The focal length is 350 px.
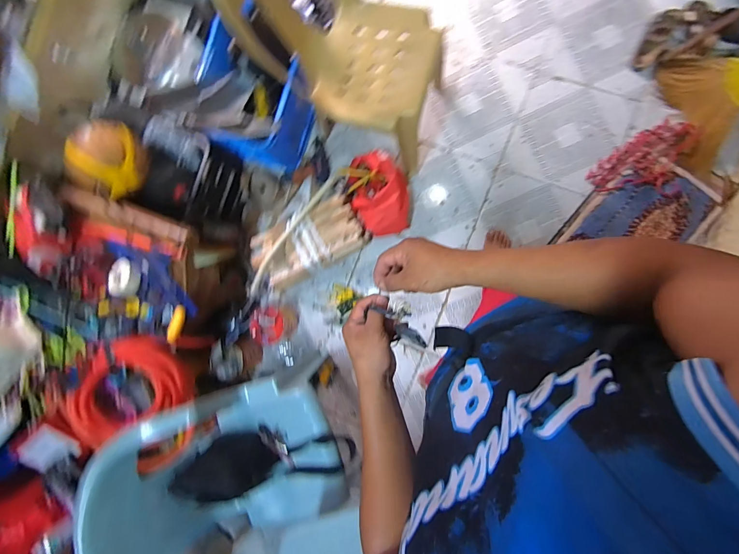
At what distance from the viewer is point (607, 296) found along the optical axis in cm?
37.1

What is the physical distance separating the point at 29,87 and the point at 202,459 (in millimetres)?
1228

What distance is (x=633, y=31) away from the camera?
4.425ft

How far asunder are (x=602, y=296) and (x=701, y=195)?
1.387 m

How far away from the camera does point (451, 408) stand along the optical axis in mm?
391

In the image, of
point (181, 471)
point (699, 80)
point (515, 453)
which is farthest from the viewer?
point (699, 80)

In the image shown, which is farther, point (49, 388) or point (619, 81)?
point (619, 81)

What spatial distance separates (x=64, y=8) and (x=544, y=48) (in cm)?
167.5

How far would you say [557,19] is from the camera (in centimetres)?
139.8

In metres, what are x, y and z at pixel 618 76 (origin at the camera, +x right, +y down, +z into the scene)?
(0.954, -0.767, 1.352)

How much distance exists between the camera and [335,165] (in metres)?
1.519

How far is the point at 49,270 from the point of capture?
108.5 centimetres

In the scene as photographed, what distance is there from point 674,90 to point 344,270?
148.5 centimetres

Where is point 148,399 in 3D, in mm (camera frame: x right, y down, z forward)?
(-770, 428, 1227)

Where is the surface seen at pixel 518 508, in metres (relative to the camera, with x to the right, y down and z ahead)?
(0.097, 0.151, 0.229)

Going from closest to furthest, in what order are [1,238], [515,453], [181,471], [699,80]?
1. [515,453]
2. [181,471]
3. [1,238]
4. [699,80]

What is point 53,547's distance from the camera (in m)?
1.060

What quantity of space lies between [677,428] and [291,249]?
1310mm

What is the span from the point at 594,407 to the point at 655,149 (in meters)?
1.551

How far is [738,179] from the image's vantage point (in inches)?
49.96

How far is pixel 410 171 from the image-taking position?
4.756 ft

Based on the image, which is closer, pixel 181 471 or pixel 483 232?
pixel 181 471

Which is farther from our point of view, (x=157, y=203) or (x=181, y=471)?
(x=157, y=203)
